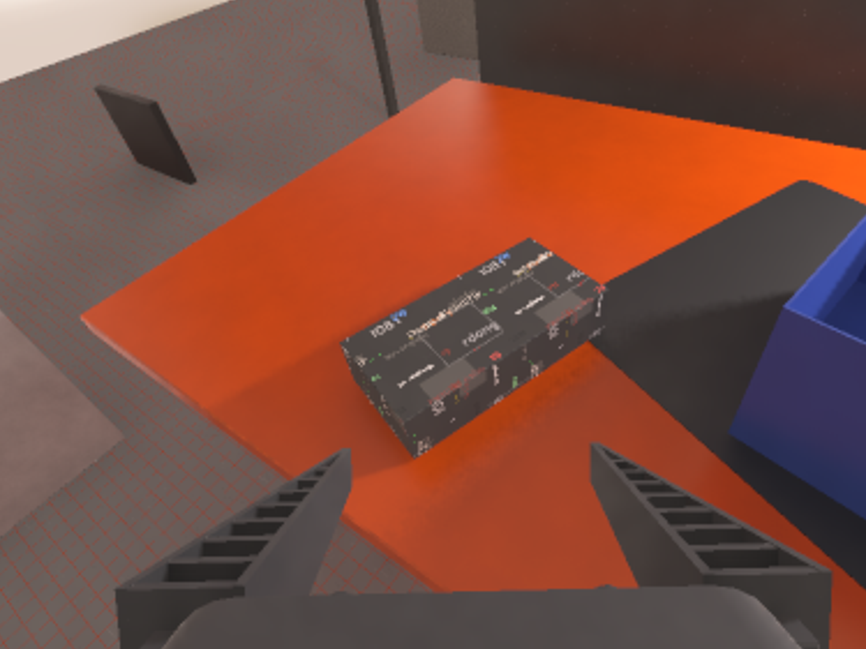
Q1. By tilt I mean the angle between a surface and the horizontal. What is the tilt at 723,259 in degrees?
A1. 0

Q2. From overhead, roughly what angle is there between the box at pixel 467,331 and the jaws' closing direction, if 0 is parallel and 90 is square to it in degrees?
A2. 35

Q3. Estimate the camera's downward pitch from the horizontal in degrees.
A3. 45

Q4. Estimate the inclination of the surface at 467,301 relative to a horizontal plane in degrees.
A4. 0

